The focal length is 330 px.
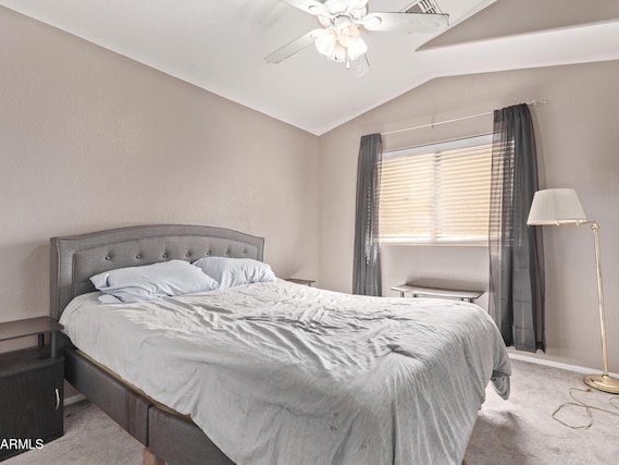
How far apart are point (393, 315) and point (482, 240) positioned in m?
1.97

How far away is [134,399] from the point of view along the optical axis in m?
1.56

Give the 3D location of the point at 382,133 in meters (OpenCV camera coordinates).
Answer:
(0.91, -1.22, 4.09)

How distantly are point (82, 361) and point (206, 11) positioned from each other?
2.45 m

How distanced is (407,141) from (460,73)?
0.85m

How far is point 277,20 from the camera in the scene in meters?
2.53

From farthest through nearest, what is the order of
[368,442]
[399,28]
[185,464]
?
[399,28] → [185,464] → [368,442]

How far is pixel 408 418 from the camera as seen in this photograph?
1.01 metres

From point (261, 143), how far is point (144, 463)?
3.17 metres

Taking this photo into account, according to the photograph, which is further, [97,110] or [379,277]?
[379,277]

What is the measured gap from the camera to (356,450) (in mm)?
890

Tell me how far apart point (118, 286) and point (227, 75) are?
2114 millimetres

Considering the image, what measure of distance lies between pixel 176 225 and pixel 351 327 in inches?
78.7

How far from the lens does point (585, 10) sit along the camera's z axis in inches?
94.2

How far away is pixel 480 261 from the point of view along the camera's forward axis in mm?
3346

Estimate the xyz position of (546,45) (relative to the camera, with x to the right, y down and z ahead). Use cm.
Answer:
(198, -156, 273)

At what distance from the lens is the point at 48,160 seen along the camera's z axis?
2.33 meters

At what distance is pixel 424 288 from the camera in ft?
11.8

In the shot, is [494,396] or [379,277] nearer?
[494,396]

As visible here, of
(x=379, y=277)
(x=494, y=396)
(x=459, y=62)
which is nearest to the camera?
(x=494, y=396)

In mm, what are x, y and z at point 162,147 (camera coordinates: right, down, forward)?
(-1301, -754, 2970)

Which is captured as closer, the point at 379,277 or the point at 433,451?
the point at 433,451

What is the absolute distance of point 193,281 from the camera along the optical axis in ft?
8.53
